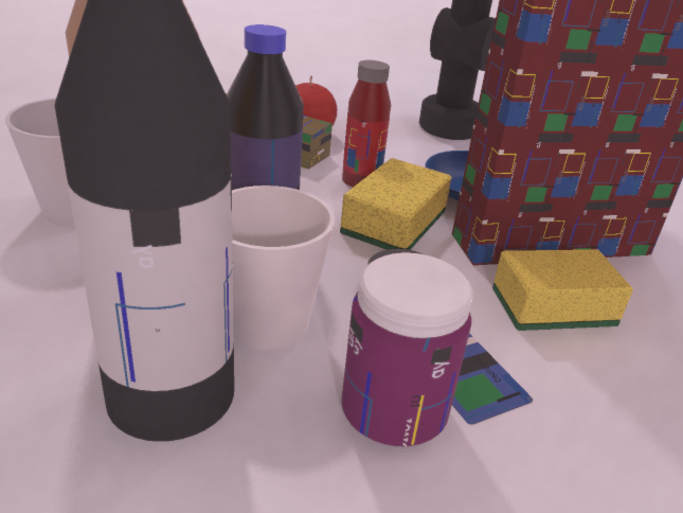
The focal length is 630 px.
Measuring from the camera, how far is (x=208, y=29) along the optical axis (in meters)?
1.12

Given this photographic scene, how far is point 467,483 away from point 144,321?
198 millimetres

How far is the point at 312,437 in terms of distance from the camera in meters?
0.38

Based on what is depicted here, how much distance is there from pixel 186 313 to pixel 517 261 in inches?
10.74

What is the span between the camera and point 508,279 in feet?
1.60

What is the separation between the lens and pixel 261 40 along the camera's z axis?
0.45 m

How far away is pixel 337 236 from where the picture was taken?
0.57m

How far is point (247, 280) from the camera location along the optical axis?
0.40m

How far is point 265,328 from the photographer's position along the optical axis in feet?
1.39

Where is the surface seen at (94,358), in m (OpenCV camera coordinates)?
(-0.159, 0.066, 0.418)

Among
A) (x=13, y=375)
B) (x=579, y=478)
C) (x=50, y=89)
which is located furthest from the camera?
(x=50, y=89)

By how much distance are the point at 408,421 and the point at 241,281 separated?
5.26 inches

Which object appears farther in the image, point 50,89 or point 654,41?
point 50,89

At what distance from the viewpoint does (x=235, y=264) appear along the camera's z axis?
393mm

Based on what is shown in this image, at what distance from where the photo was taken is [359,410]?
1.202 ft

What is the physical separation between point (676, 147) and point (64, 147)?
0.47 m

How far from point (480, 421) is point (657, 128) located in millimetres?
294

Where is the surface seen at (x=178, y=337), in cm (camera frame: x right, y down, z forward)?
(-8.3, 4.2, 32.9)

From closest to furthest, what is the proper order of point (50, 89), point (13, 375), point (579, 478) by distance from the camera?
point (579, 478), point (13, 375), point (50, 89)

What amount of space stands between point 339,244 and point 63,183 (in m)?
0.23

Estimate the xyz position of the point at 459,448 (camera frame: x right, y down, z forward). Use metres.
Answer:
(0.070, 0.115, 0.377)

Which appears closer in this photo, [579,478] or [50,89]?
[579,478]
